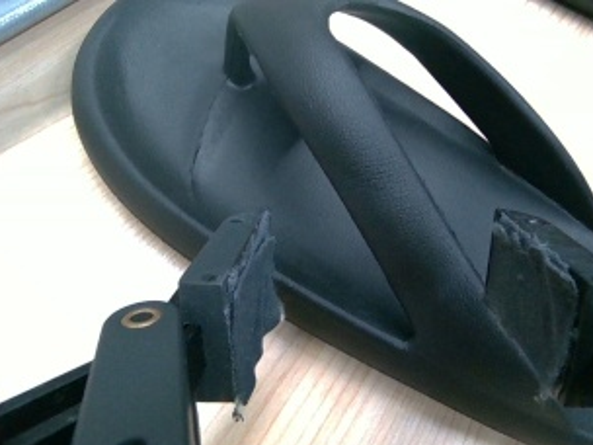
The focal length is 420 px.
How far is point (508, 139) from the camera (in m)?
0.17
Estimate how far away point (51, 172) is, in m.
0.15
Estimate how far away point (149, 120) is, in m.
0.16
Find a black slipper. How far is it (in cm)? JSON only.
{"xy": [387, 162], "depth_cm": 12.7}
